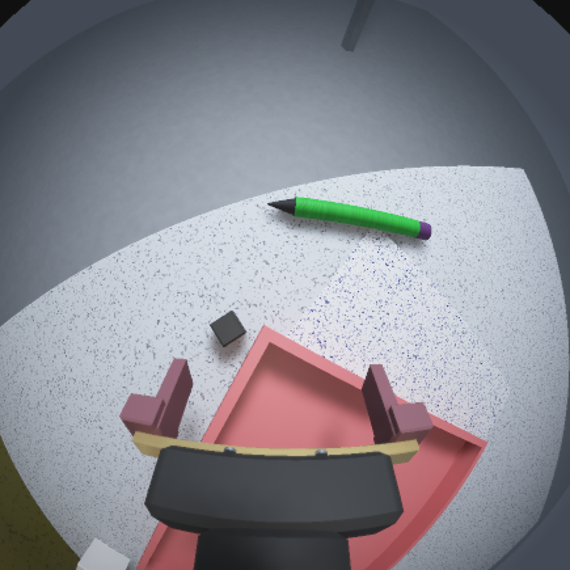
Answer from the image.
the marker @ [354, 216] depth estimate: 19 centimeters
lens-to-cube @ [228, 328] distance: 16 centimeters
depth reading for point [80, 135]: 106 centimeters
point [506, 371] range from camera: 21 centimeters
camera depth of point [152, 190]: 105 centimeters
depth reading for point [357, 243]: 20 centimeters
